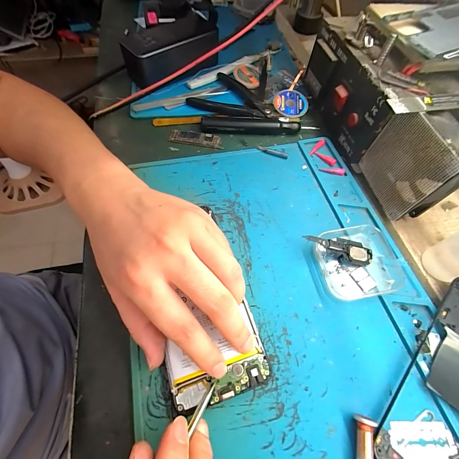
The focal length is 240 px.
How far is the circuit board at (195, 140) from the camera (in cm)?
29.8
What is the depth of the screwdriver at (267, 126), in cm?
30.4
